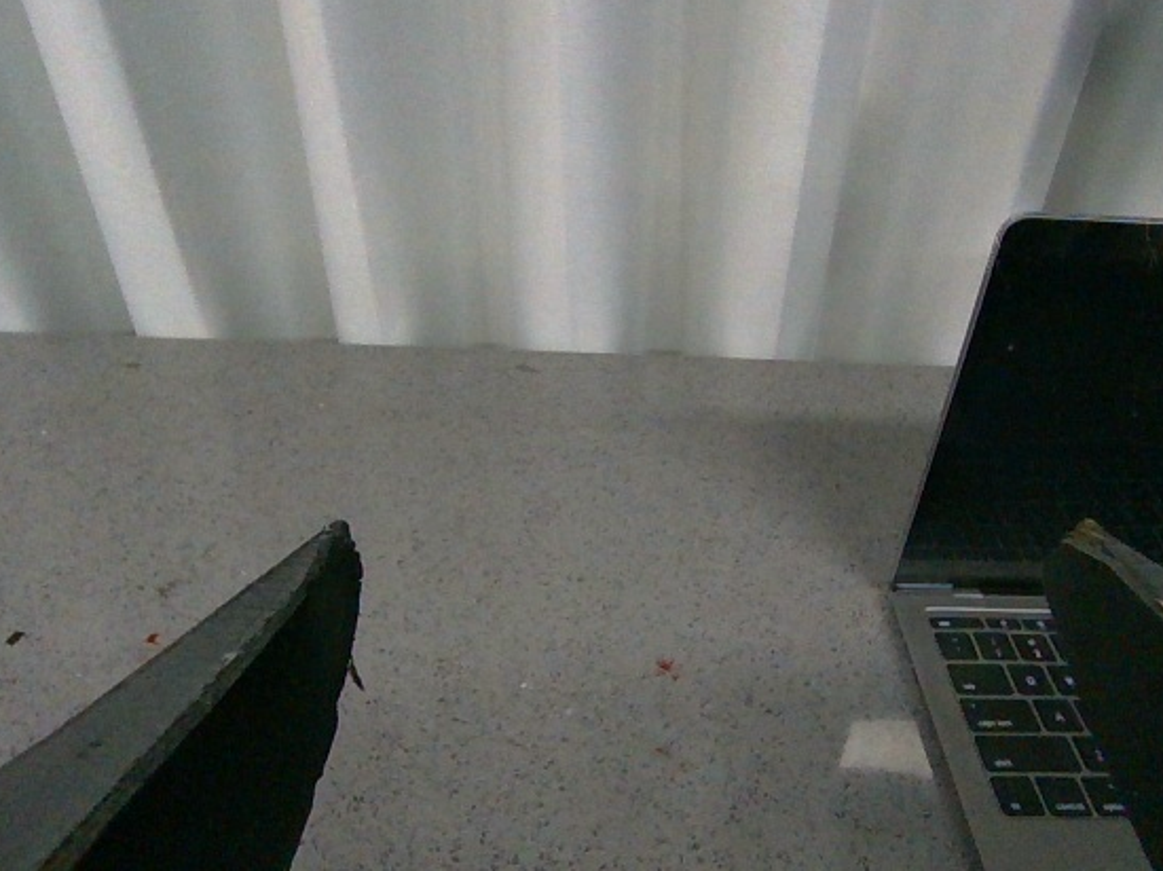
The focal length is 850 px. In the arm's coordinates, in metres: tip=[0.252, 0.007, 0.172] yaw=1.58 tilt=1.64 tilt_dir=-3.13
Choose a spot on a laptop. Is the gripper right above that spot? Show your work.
Laptop: at (1104, 470)
Where the gripper would land: below the picture
Error right in the picture ≈ 0.215 m
Error up in the picture ≈ 0.247 m
Picture right, in the arm's axes = (cos(yaw), sin(yaw)) = (cos(1.58), sin(1.58)) = (-0.009, 1.000)
Picture up, in the arm's axes = (-sin(yaw), cos(yaw)) = (-1.000, -0.009)
Move = error right * picture right + error up * picture up = 0.215 * (-0.009, 1.000) + 0.247 * (-1.000, -0.009) = (-0.249, 0.213) m
Goal = tip + move = (0.252, 0.007) + (-0.249, 0.213) = (0.003, 0.220) m
Distance to move = sqrt((-0.249)^2 + 0.213^2) = 0.328 m
Lined up (within 0.02 m)? 0.328 >= 0.02, so no
